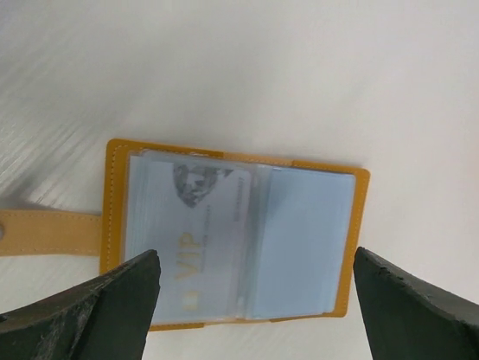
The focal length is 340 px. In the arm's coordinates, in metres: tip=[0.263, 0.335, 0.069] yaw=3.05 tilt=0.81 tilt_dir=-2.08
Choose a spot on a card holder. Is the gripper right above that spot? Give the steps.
Card holder: at (253, 234)
Going straight down, the gripper lands at: (226, 234)
Gap right in the image ≈ 0.017 m
Gap up in the image ≈ -0.001 m
Image right, in the arm's axes = (cos(yaw), sin(yaw)) = (cos(3.05), sin(3.05)) = (-0.996, 0.091)
Image up, in the arm's axes = (-sin(yaw), cos(yaw)) = (-0.091, -0.996)
Move = gap right · image right + gap up · image up = 0.017 · (-0.996, 0.091) + (-0.001) · (-0.091, -0.996) = (-0.017, 0.003) m
Goal = tip + move = (0.263, 0.335) + (-0.017, 0.003) = (0.246, 0.338) m
Length of the move = √((-0.017)² + 0.003²) = 0.017 m
Lined up (within 0.02 m)? 0.017 < 0.02, so yes
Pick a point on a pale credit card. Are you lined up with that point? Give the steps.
Pale credit card: at (192, 207)
Going straight down, the gripper lands at: (226, 234)
Gap right in the image ≈ -0.019 m
Gap up in the image ≈ 0.016 m
Image right, in the arm's axes = (cos(yaw), sin(yaw)) = (cos(3.05), sin(3.05)) = (-0.996, 0.091)
Image up, in the arm's axes = (-sin(yaw), cos(yaw)) = (-0.091, -0.996)
Move = gap right · image right + gap up · image up = -0.019 · (-0.996, 0.091) + 0.016 · (-0.091, -0.996) = (0.017, -0.018) m
Goal = tip + move = (0.263, 0.335) + (0.017, -0.018) = (0.280, 0.317) m
Length of the move = √(0.017² + (-0.018)²) = 0.025 m
Lined up (within 0.02 m)? 0.025 ≥ 0.02, so no
